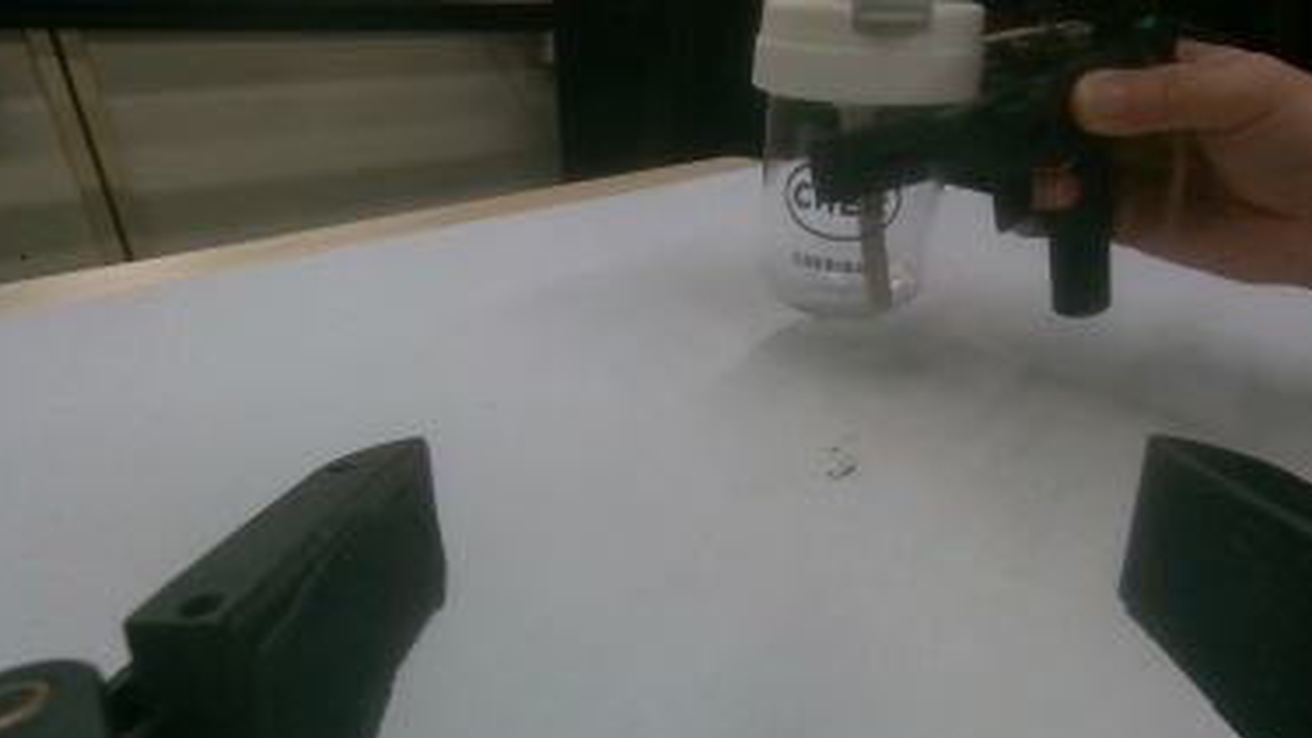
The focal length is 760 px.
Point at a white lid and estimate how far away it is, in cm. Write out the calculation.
Position in the image: (900, 61)
Edge pixels: (757, 52), (981, 52)
Apparent span = 981 - 757 = 224 px
Physical span ~ 7.7 cm
Distance = focal length * physical span / apparent span = 760 * 7.7 / 224 = 26.1 cm
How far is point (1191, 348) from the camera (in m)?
0.380
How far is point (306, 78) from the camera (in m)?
1.368
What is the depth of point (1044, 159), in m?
0.252
